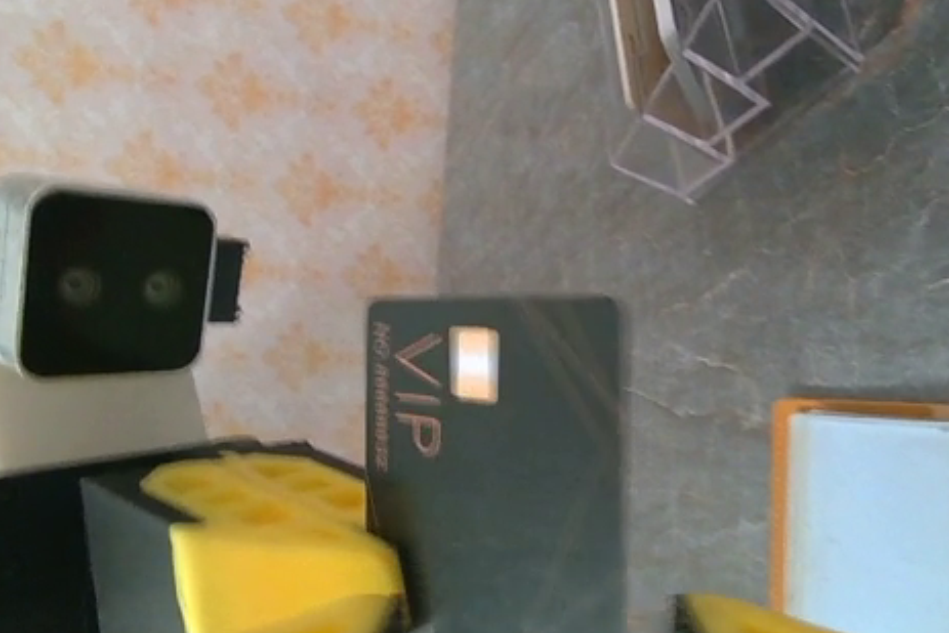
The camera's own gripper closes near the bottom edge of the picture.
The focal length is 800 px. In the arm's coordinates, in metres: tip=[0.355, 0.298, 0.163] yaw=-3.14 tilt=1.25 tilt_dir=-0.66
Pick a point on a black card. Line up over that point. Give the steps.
Black card: at (497, 480)
Where the gripper would land: right of the image
Error right in the image ≈ -0.026 m
Error up in the image ≈ 0.017 m
Image right, in the arm's axes = (cos(yaw), sin(yaw)) = (cos(-3.14), sin(-3.14)) = (-1.000, -0.002)
Image up, in the arm's axes = (-sin(yaw), cos(yaw)) = (0.002, -1.000)
Move = error right · image right + error up · image up = -0.026 · (-1.000, -0.002) + 0.017 · (0.002, -1.000) = (0.026, -0.017) m
Goal = tip + move = (0.355, 0.298) + (0.026, -0.017) = (0.381, 0.281) m
Length of the move = √(0.026² + (-0.017)²) = 0.031 m
Lined up before moving (within 0.02 m)? 0.031 ≥ 0.02, so no
